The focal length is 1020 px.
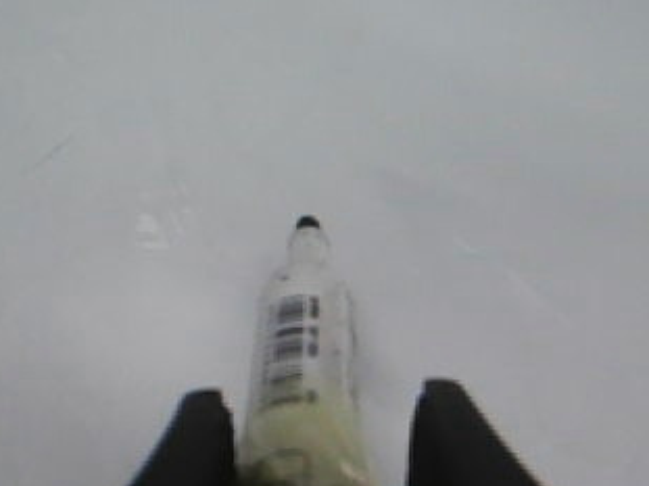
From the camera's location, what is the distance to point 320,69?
0.215 metres

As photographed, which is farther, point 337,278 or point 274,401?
point 337,278

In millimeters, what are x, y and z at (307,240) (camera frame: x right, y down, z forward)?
(-4, 0, 215)

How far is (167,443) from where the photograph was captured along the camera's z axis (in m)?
0.100

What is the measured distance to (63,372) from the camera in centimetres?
23.4

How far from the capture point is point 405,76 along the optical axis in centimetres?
20.7

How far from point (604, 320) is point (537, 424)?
0.076 feet

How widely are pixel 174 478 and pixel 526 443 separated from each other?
0.375 feet

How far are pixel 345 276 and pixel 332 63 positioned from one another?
0.147ft

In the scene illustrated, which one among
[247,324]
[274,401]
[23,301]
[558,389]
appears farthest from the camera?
[23,301]

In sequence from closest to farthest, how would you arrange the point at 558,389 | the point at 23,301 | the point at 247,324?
the point at 558,389
the point at 247,324
the point at 23,301

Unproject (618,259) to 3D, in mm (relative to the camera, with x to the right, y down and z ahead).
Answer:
(55, 3, 192)

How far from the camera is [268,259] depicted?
217mm

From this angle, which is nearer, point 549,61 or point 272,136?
point 549,61

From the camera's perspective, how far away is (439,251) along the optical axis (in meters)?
0.205

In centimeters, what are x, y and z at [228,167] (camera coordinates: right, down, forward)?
(-2.1, -1.6, 22.1)

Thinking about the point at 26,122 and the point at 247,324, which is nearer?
the point at 247,324

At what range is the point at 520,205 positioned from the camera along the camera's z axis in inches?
7.83

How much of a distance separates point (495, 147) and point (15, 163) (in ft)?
0.370

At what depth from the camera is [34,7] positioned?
238 mm

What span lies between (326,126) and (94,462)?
91mm

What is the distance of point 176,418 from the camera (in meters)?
0.106

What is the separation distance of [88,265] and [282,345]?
0.112 m
